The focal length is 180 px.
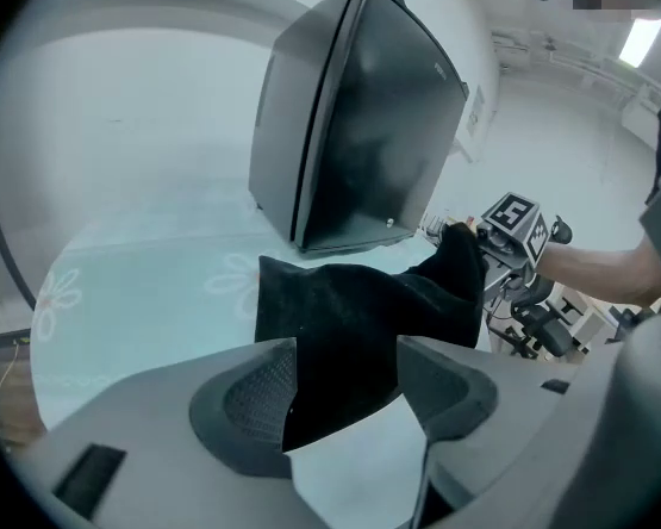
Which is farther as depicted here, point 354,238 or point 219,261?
point 354,238

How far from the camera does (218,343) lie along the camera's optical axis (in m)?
0.175

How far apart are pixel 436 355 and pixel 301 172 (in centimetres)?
27.3

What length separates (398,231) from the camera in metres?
0.448

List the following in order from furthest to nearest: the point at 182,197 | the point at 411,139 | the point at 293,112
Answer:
the point at 182,197, the point at 411,139, the point at 293,112

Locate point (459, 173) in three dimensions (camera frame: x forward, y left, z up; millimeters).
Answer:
(1908, -1752, 1237)

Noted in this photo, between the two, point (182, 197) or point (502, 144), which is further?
point (502, 144)

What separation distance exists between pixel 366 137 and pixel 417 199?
25.7cm

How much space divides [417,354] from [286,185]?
0.309 metres

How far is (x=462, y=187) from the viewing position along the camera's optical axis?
216.4cm

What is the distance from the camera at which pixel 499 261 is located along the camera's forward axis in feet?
0.604

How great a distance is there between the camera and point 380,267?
0.371m

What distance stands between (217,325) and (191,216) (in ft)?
1.070

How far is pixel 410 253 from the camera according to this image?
45.6 centimetres

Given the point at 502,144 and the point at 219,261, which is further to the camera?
the point at 502,144

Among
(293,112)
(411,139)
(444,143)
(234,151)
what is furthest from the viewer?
(234,151)

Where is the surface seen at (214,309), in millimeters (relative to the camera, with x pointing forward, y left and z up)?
(207, 145, -58)

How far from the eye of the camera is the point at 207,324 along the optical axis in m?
0.187

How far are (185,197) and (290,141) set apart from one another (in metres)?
0.417

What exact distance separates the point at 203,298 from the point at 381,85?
38.7cm

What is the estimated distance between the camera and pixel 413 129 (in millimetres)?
259

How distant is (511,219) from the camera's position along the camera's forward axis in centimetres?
16.6

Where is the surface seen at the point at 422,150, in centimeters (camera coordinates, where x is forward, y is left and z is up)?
(30.9, -19.3, 24.3)
